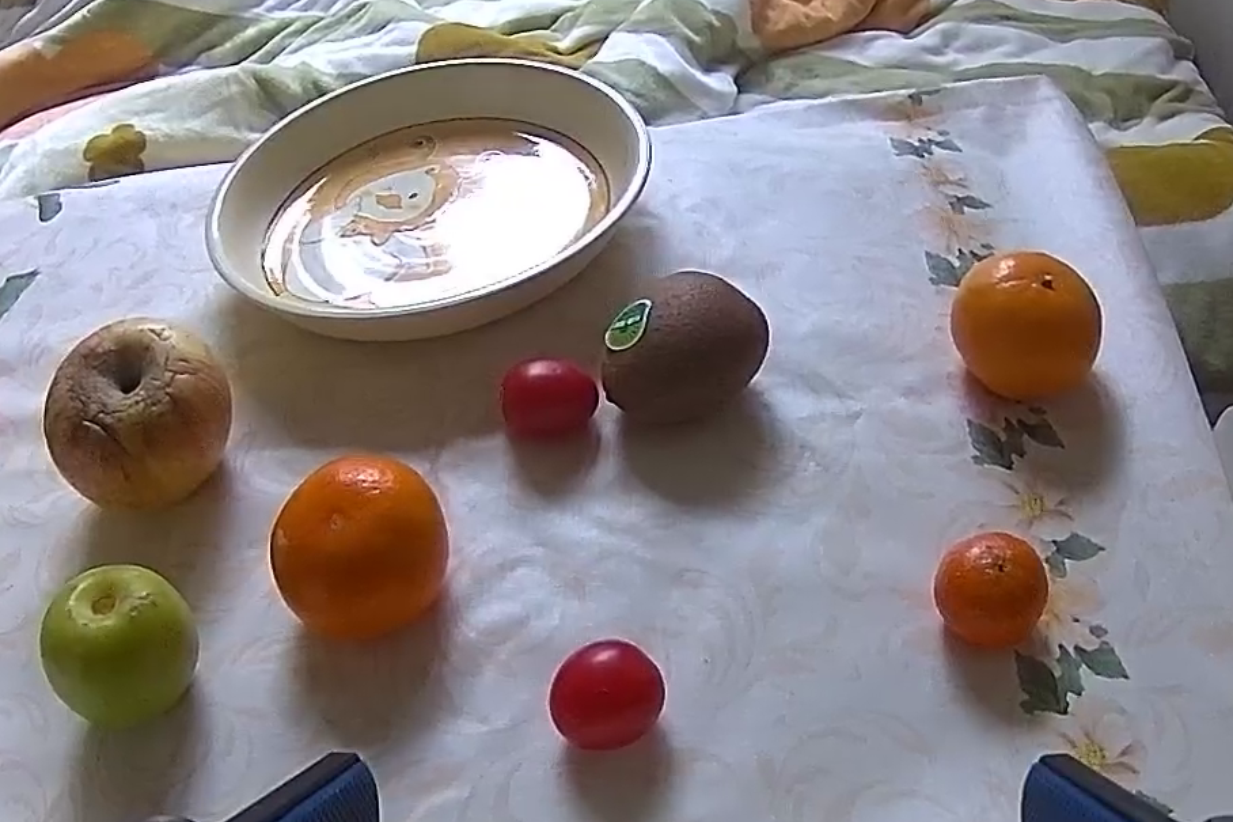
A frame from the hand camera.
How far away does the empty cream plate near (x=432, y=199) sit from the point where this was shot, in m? 0.434 metres.
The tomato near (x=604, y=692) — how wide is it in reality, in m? 0.032 metres.
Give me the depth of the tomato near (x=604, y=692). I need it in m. 0.274 metres.
